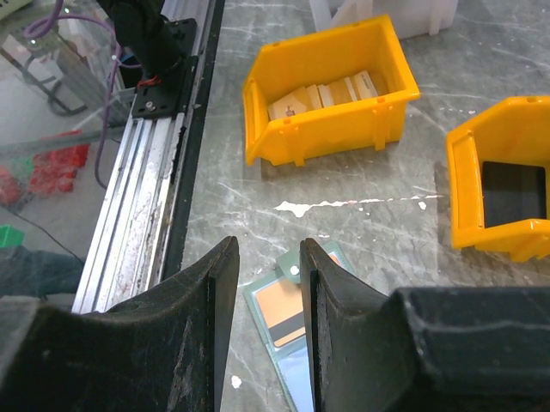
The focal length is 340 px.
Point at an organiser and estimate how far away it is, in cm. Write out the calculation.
Position in the image: (323, 57)
Endpoints: (245, 117), (411, 75)
Size in pixels = sqrt((411 - 245)**2 + (117 - 75)**2) = 171 px
Real size ~ 18.6 cm
Depth = focal length * real size / size in pixels = 340 * 18.6 / 171 = 37.0 cm
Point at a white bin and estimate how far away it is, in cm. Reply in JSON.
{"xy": [415, 17], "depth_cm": 41.1}
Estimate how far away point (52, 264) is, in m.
1.042
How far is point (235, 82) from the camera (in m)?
0.475
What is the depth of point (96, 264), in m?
0.389
